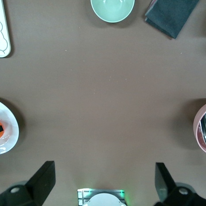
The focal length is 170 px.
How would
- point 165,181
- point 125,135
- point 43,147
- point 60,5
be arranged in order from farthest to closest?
point 43,147 → point 125,135 → point 60,5 → point 165,181

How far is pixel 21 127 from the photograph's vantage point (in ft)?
2.16

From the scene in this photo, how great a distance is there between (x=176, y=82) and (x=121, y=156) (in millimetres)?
343

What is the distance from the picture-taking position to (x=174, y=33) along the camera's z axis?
1.639 ft

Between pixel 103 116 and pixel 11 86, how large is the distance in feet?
1.09

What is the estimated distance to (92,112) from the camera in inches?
24.29

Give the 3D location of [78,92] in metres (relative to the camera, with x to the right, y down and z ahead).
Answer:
(-0.082, -0.036, 0.599)

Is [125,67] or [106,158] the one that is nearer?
[125,67]

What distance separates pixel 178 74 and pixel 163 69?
5.6cm

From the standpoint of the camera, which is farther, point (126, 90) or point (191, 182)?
point (191, 182)

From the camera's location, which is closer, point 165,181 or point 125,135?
point 165,181

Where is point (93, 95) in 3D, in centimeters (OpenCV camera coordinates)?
(-3.0, -2.7, 59.7)

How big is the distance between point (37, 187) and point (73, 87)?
492 millimetres

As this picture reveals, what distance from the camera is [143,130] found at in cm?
61.9

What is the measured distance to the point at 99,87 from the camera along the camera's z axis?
588 millimetres

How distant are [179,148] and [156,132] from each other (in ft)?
0.38

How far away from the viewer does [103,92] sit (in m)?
0.59

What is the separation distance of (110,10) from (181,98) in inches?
14.50

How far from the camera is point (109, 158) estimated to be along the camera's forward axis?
665mm

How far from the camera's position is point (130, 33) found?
20.84 inches

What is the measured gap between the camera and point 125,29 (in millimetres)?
527

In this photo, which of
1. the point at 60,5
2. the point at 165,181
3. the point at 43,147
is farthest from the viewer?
the point at 43,147

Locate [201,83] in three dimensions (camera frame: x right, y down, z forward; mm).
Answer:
(337, -67, 552)
